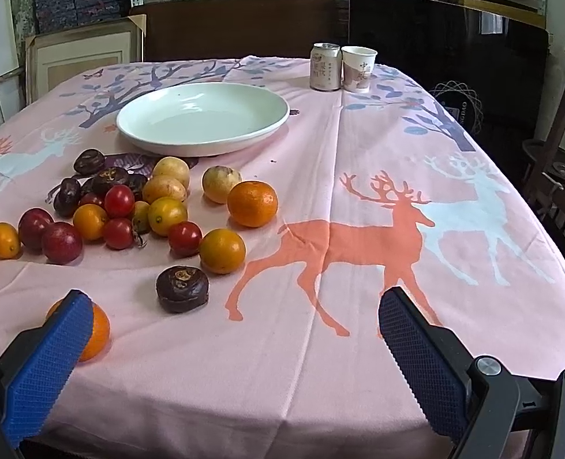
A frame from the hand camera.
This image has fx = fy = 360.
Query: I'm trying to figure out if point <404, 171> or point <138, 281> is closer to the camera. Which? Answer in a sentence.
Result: Point <138, 281> is closer to the camera.
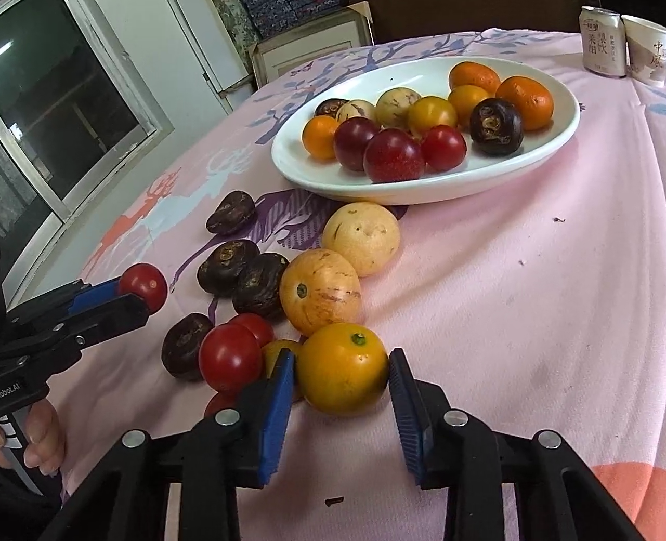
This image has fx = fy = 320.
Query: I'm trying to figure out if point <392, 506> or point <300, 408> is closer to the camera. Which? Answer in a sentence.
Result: Point <392, 506> is closer to the camera.
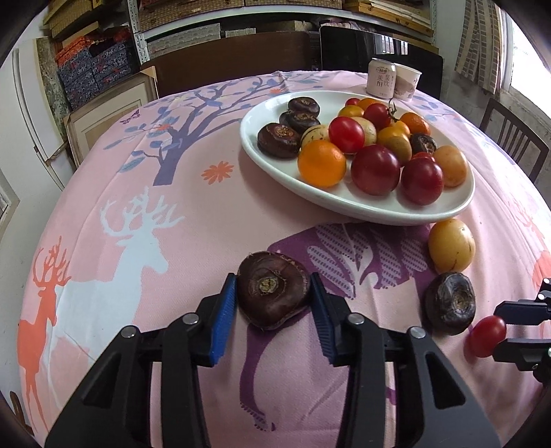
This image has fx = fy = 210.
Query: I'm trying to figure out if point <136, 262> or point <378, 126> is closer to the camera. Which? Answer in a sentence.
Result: Point <136, 262> is closer to the camera.
